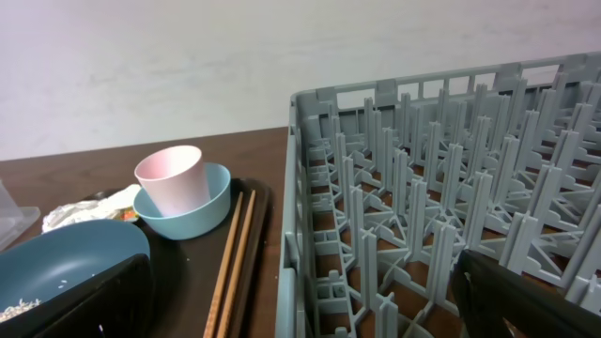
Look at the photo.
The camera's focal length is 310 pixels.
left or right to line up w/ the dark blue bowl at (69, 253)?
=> Left
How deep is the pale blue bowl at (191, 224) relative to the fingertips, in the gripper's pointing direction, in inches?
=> 8.4 inches
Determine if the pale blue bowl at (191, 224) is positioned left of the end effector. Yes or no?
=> Yes
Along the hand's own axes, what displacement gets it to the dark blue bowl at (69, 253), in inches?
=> Left: 10.1 inches, then down: 6.2 inches, then forward: 7.6 inches
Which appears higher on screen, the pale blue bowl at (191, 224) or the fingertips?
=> The pale blue bowl at (191, 224)
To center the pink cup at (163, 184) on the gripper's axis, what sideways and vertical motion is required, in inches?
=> Left: 5.7 inches, then down: 3.1 inches
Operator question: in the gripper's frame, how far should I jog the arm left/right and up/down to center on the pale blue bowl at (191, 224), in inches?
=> Left: 4.8 inches, then down: 5.2 inches
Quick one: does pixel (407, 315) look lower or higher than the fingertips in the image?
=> Lower
